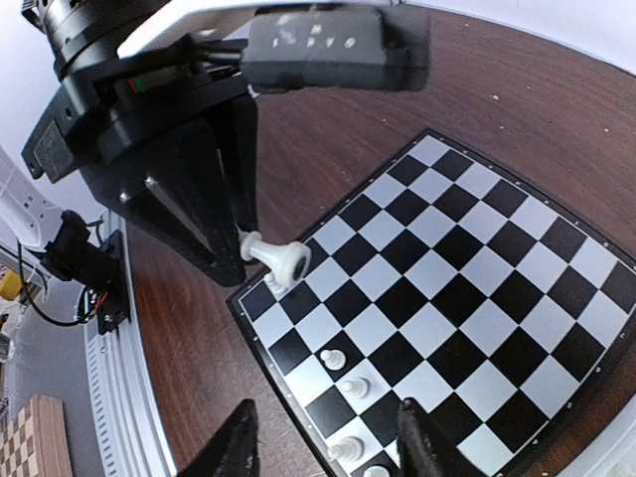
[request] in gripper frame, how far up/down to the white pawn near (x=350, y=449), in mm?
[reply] down by 131 mm
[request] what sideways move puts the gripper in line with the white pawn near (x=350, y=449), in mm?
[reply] right by 17 mm
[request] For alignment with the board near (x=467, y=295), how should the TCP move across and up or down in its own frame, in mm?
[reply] right by 105 mm; down by 47 mm
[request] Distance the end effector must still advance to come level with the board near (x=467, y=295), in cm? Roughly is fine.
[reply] 13 cm
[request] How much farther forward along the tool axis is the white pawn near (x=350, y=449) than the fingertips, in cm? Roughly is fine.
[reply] 6 cm
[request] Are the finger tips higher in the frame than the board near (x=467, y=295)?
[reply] no
